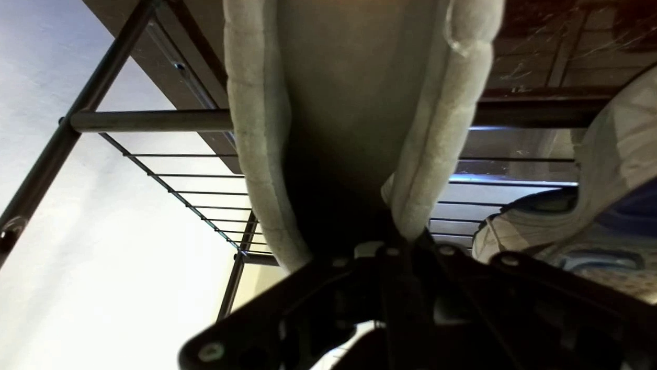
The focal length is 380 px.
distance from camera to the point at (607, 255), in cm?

Depth: 15.8 cm.

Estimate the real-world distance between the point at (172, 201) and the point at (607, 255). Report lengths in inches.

Approximately 33.7 in.

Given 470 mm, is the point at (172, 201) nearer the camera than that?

no

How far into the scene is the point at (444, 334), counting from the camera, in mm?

Maybe 85 mm.

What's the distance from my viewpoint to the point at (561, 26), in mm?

It's roughly 303 mm from the lens.

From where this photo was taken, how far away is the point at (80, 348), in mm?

Close to 677 mm.

